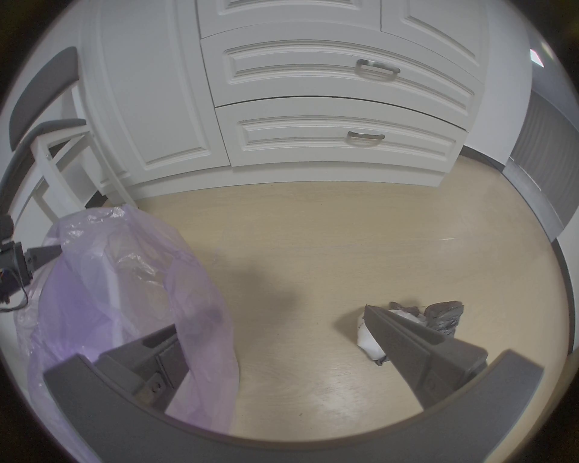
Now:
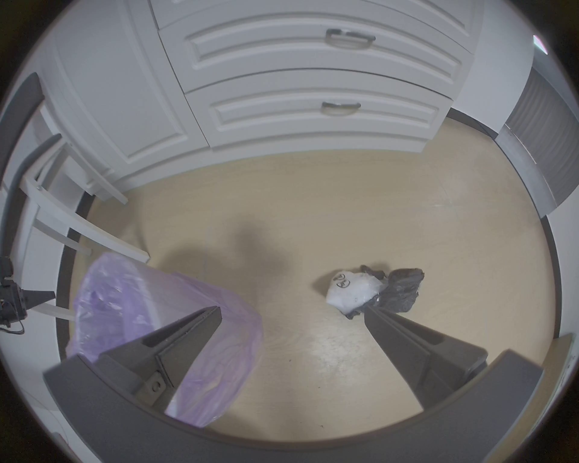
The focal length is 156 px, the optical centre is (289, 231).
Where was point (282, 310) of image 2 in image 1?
[296, 352]
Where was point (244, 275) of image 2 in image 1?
[253, 306]
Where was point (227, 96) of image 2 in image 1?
[256, 116]
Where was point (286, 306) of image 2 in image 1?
[300, 348]
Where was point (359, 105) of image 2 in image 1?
[383, 136]
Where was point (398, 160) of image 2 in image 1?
[417, 193]
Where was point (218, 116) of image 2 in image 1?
[244, 135]
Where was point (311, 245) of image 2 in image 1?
[333, 278]
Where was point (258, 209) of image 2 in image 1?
[275, 234]
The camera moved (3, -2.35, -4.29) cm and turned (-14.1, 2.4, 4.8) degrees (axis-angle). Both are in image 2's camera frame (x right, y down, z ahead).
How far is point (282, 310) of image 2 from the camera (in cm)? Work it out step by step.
In image 1: (296, 352)
Lens distortion: too large to triangulate
Depth ≈ 31.2 cm
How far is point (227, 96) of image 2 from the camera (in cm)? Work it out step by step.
In image 1: (256, 116)
Lens distortion: too large to triangulate
Depth ≈ 29.7 cm
